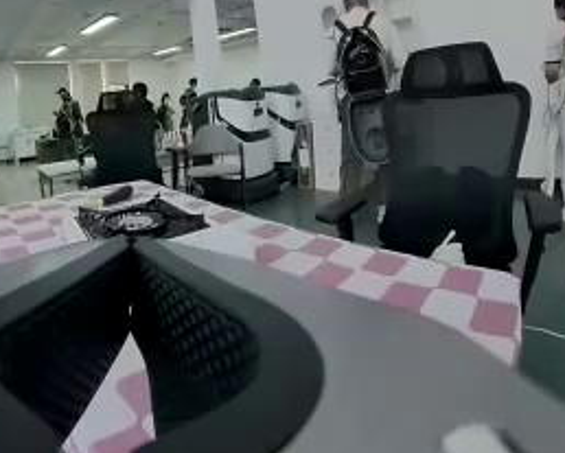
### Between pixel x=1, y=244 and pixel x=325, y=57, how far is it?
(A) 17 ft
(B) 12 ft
B

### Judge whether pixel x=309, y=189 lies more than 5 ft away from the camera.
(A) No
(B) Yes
B

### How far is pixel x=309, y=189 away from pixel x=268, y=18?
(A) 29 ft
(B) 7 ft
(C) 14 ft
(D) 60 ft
B

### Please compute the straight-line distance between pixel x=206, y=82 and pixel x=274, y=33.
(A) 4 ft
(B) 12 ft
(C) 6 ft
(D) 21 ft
A

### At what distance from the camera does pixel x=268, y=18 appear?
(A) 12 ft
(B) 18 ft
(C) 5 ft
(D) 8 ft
A

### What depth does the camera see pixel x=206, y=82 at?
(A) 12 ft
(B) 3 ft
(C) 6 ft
A

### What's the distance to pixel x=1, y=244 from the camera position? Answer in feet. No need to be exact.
2 ft

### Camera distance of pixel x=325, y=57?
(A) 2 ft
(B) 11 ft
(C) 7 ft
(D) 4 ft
B

